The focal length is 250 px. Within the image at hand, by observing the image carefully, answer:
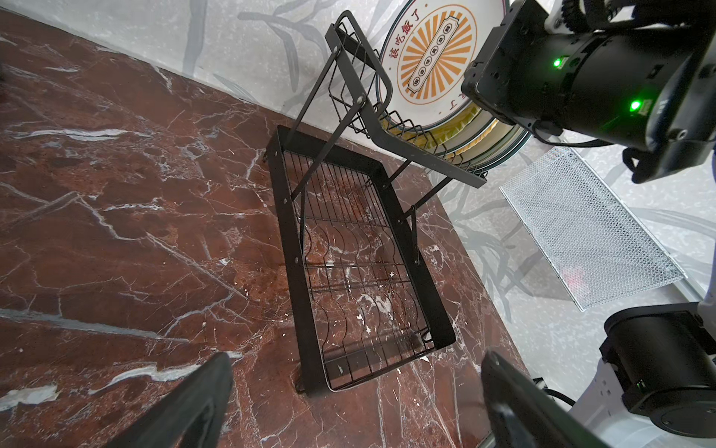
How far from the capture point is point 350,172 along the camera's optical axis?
65.5 cm

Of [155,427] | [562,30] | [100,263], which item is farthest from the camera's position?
[100,263]

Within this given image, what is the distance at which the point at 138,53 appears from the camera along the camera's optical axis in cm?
43.8

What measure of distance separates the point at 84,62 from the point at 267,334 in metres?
0.461

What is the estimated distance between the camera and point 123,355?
0.241 metres

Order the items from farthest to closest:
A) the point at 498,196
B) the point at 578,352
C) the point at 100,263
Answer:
the point at 498,196
the point at 578,352
the point at 100,263

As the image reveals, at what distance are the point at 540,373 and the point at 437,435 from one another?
49.6cm

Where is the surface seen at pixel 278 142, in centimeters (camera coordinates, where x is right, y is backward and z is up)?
(-13.3, -42.8, 12.9)

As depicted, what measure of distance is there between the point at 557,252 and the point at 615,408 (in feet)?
1.536

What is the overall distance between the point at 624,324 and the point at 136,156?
639 millimetres

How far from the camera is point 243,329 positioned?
31.6cm

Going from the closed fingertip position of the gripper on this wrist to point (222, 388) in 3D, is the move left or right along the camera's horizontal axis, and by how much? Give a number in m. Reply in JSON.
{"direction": "left", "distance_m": 0.048}

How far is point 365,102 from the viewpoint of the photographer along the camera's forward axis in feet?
0.898

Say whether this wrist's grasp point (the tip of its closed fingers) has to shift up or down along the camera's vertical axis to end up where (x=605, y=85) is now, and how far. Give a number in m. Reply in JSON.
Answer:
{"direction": "up", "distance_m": 0.126}

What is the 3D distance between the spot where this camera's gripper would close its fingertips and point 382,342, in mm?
370

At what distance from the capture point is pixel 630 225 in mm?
580

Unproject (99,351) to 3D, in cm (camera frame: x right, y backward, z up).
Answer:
(-24.0, -23.3, -11.2)

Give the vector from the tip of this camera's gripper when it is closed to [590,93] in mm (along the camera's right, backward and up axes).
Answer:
(144, -58, 125)

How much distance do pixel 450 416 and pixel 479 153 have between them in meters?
0.422

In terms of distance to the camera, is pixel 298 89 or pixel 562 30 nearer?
pixel 562 30

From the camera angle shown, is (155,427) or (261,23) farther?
(261,23)

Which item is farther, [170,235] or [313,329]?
[170,235]

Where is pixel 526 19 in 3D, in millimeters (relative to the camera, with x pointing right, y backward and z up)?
(128, -188, 143)

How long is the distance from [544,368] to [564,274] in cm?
28.6

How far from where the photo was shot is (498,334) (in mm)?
685

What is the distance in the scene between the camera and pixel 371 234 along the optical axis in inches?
22.69

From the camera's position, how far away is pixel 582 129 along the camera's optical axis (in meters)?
0.168
